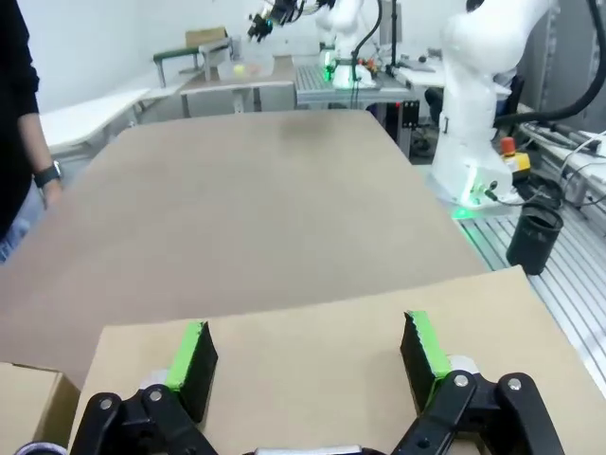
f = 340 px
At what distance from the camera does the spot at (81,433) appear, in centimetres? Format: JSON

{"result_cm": 6.8}

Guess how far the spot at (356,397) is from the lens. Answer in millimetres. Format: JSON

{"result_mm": 130}

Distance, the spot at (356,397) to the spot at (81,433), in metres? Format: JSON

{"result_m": 0.104}

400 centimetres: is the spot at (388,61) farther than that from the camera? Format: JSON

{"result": false}

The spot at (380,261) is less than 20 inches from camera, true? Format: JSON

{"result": true}

